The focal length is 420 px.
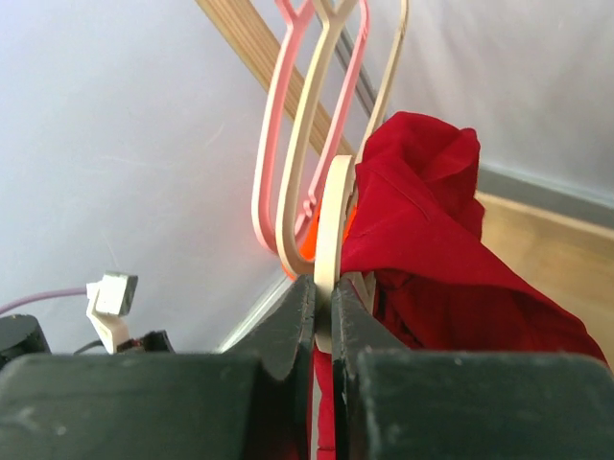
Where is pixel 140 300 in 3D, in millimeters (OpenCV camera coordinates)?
(-309, 132, 788)

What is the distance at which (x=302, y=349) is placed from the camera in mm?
82

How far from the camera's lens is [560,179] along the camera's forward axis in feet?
2.247

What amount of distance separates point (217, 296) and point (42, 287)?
0.313 m

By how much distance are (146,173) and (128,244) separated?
0.129 meters

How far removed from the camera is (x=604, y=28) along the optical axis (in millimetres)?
451

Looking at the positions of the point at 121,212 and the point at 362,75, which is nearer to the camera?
the point at 121,212

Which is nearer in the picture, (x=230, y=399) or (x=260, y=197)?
(x=230, y=399)

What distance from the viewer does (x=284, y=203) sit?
319mm

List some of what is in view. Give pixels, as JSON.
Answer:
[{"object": "hanger", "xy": [334, 220]}]

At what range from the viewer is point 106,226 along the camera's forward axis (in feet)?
2.313

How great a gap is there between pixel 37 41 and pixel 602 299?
0.837m

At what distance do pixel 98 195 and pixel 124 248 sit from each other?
104 mm

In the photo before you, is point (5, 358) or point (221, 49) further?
point (221, 49)

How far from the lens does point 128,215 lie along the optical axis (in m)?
0.718

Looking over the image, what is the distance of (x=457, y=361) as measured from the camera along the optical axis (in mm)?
33

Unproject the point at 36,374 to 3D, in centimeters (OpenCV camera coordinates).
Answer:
(-2.2, 1.2, 3.4)

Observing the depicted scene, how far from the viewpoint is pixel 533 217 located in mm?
625
